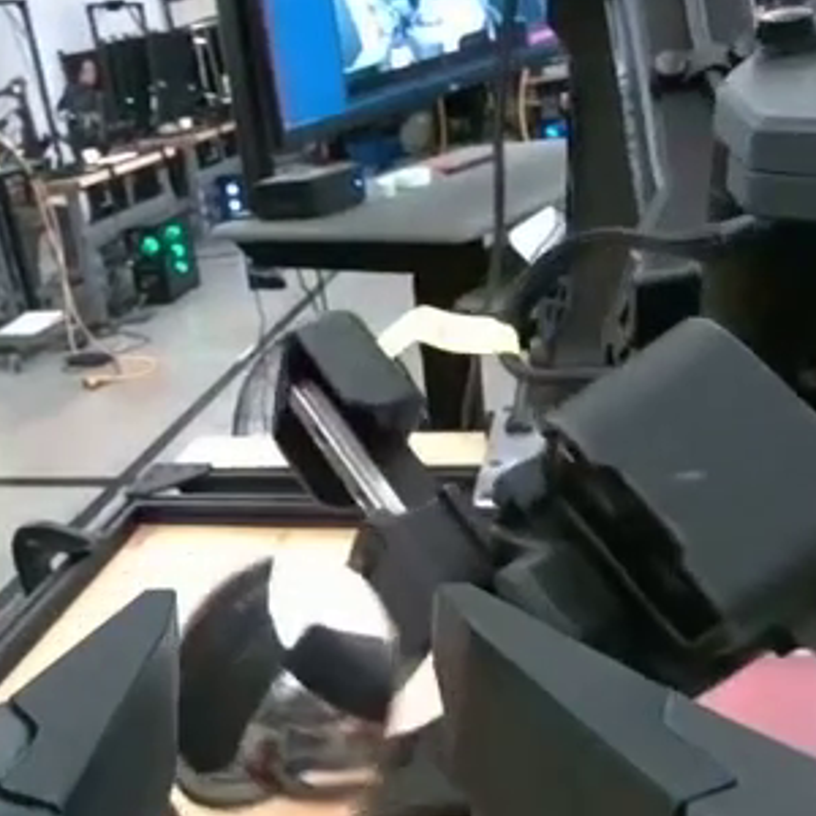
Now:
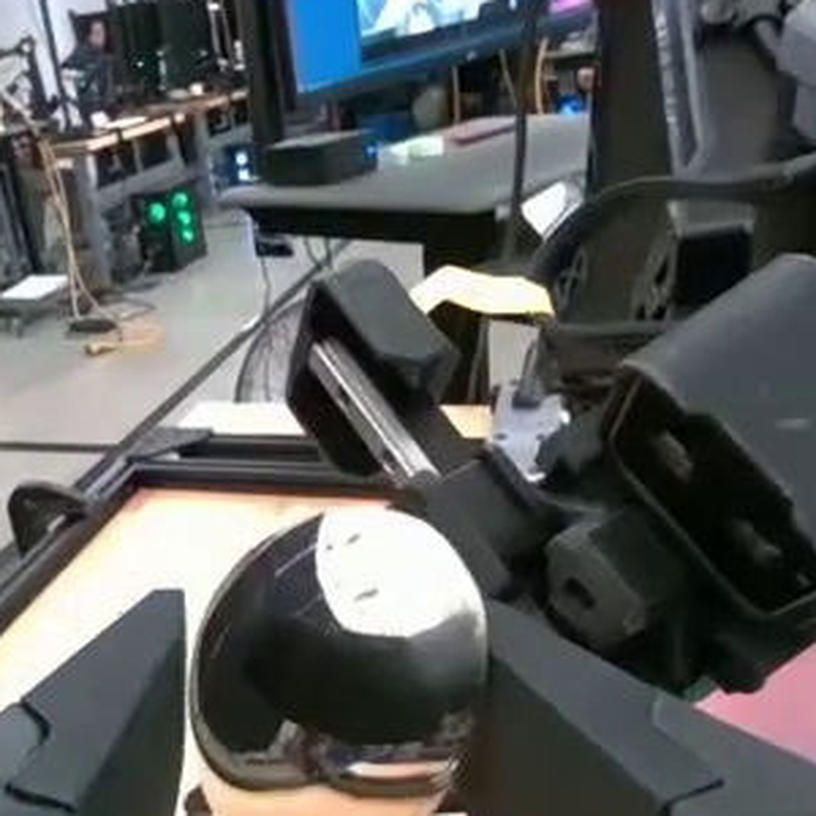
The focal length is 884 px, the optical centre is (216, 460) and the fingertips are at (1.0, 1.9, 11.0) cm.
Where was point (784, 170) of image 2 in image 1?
[720, 230]
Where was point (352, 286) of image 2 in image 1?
[322, 337]
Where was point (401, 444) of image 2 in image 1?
[372, 482]
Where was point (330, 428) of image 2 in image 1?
[312, 465]
